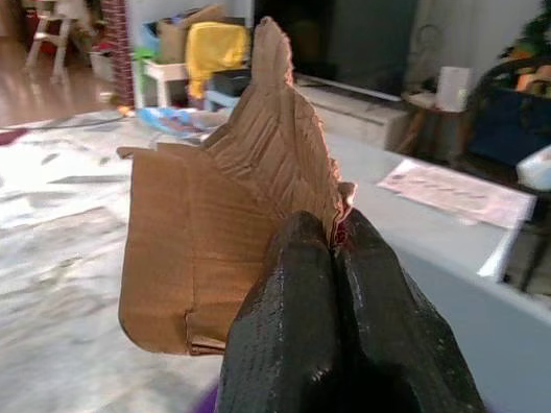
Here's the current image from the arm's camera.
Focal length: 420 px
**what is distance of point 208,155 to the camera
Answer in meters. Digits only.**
0.167

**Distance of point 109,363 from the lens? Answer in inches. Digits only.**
42.8

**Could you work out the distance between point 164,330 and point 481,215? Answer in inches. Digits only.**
36.8

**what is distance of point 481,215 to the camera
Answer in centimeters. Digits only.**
92.5

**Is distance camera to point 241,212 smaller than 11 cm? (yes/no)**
no

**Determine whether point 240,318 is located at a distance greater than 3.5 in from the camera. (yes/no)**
no

